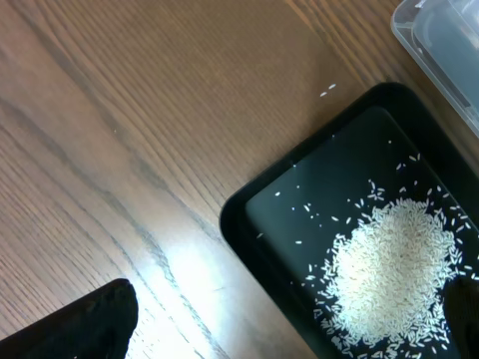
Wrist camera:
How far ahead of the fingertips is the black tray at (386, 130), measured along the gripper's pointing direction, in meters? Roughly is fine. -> Roughly 0.21 meters.
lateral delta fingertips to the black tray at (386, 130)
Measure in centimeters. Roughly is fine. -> Right 9 centimeters.
